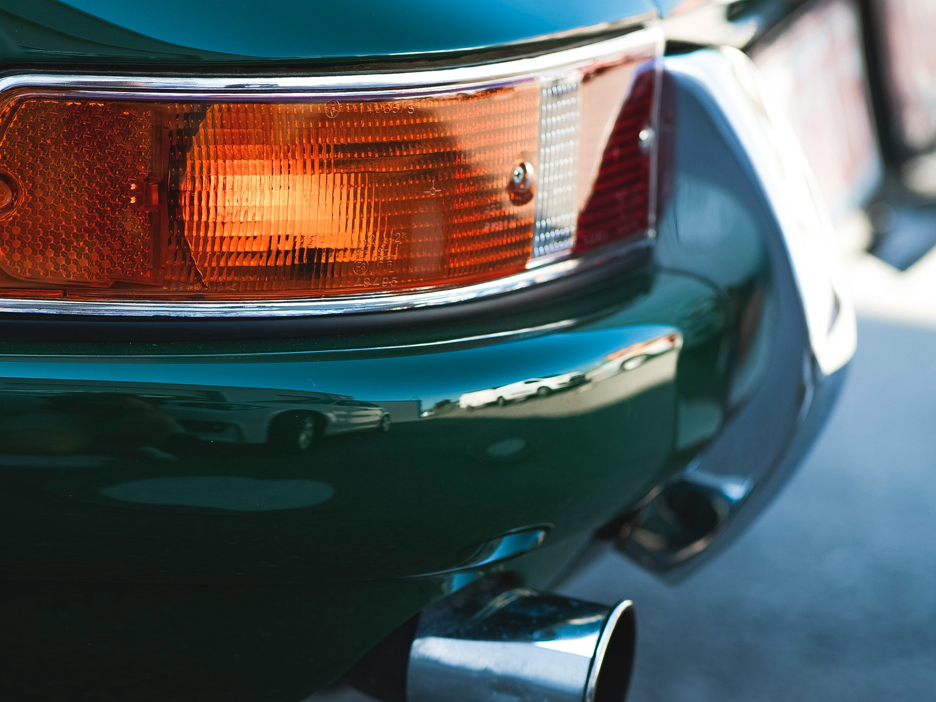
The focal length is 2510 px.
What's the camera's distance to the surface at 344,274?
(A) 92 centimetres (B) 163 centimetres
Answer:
A
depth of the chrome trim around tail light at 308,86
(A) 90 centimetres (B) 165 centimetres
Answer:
A
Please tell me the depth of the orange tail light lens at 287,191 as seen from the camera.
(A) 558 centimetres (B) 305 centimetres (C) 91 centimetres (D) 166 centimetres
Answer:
C
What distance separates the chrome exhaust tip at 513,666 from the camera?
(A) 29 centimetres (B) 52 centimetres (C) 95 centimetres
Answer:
C
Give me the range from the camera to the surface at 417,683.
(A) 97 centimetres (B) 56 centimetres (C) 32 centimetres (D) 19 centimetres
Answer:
A
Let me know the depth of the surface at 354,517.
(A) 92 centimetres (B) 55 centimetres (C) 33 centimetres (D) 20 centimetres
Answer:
A
